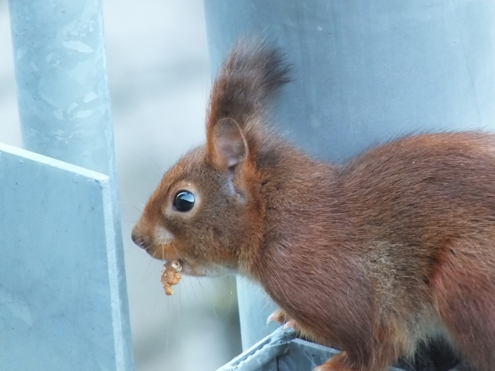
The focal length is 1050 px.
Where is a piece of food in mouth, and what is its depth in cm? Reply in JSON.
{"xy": [171, 276], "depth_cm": 43.5}
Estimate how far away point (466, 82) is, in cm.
41.6
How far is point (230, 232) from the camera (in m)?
0.425
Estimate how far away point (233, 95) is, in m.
0.416
